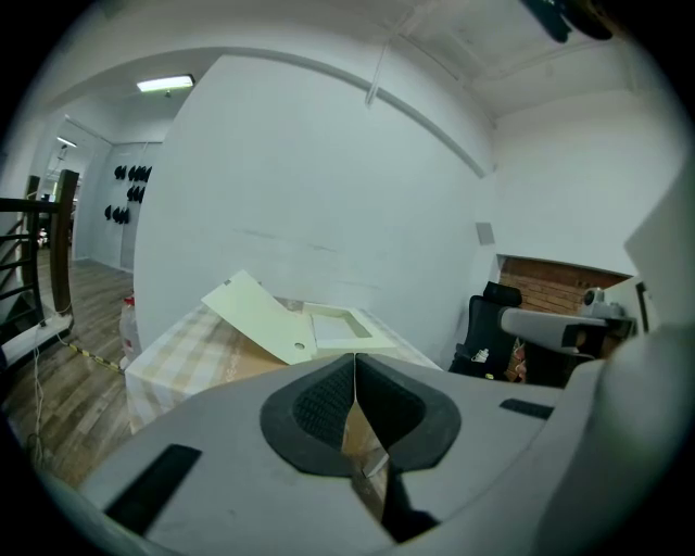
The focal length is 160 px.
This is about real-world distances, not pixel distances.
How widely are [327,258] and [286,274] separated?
0.721 ft

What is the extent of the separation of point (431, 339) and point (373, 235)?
1.012 metres

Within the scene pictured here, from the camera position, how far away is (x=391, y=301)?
3.333ft

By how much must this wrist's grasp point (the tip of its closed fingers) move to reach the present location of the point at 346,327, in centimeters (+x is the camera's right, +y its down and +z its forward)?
(-2.1, 15.0, 51.7)

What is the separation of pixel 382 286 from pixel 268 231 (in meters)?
0.691

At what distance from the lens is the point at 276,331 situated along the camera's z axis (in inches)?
16.06

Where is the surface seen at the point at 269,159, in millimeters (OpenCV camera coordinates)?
(-384, -559, 637)

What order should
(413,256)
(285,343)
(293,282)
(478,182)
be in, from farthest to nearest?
(478,182) → (413,256) → (293,282) → (285,343)

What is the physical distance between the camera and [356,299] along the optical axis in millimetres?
926

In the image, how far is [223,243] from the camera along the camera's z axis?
0.639 m

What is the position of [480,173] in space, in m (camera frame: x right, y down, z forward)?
(1.215, -0.961, 1.136)

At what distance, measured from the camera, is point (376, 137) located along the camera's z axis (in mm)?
791

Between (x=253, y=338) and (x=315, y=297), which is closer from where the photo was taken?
(x=253, y=338)

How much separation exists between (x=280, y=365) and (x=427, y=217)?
113.0cm

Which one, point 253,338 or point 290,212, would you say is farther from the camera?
point 290,212

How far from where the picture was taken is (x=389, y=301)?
1.010 m

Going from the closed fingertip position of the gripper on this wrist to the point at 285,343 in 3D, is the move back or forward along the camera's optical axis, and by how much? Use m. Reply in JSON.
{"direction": "forward", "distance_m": 0.285}

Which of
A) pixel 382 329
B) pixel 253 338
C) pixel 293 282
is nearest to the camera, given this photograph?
pixel 253 338

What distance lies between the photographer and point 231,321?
274mm

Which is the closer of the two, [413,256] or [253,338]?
[253,338]

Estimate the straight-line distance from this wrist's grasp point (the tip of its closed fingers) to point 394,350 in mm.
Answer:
399

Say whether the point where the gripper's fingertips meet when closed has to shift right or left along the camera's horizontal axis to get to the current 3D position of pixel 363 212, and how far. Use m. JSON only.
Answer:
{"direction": "right", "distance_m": 0.062}

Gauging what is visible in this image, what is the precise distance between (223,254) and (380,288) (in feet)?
2.813

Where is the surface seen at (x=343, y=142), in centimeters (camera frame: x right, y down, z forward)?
(-3.6, -71.9, 73.8)

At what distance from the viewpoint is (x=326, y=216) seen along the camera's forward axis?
0.787m

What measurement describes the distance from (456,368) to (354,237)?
4.015ft

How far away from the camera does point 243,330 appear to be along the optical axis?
28.7 centimetres
